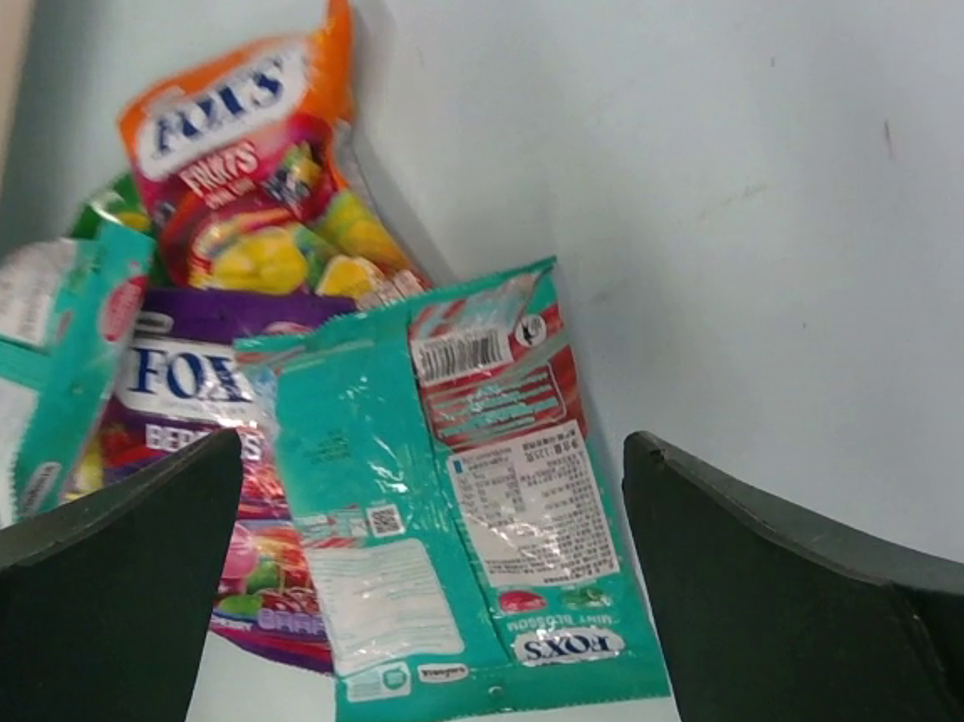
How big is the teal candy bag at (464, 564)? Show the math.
Actual span ~ 16.3 cm
Edges: (396, 305), (503, 710)
Span in the image = sqrt((503 - 396)**2 + (710 - 305)**2) = 419 px
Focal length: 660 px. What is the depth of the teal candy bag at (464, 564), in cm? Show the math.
Depth = focal length * actual span / span in the image = 660 * 16.3 / 419 = 25.7 cm
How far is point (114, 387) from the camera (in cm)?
28.7
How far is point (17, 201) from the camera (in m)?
0.383
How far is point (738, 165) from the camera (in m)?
0.230
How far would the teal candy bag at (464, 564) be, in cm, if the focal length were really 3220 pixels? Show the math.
Depth = focal length * actual span / span in the image = 3220 * 16.3 / 419 = 125.3 cm
